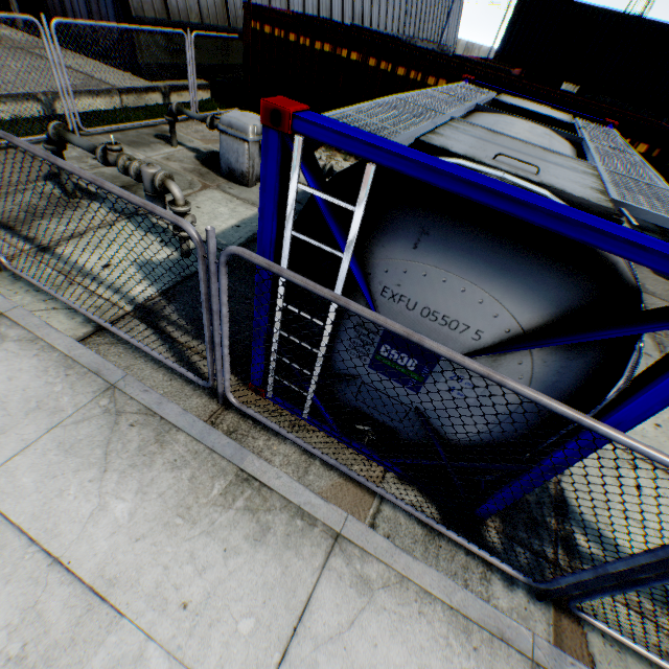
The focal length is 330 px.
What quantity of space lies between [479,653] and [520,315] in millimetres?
2840

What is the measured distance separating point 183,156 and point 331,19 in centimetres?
1661

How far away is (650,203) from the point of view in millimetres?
2410

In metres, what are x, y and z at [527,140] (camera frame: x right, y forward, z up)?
(1.86, 3.23, 1.87)

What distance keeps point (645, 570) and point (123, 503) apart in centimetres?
411

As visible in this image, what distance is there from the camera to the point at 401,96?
353 centimetres

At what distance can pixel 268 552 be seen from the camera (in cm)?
298

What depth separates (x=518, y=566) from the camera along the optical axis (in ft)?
9.93

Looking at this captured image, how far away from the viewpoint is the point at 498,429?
2.82 m

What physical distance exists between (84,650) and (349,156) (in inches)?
479

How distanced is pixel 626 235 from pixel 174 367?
412 cm

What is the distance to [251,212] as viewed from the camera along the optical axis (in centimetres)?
725

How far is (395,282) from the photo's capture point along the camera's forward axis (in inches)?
95.0

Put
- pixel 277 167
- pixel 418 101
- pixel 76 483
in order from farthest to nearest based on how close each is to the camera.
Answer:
pixel 418 101, pixel 76 483, pixel 277 167

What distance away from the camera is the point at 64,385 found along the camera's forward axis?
368cm

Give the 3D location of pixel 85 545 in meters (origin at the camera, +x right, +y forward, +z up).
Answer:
(-2.06, 2.76, -1.74)

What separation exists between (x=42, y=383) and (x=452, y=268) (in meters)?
4.33

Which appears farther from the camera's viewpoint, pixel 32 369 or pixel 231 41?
pixel 231 41

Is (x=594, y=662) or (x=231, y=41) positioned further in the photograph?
(x=231, y=41)

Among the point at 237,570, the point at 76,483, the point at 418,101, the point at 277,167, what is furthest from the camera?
the point at 418,101

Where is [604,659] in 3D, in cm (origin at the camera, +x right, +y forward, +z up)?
(236, 293, -284)

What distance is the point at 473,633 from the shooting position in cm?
286
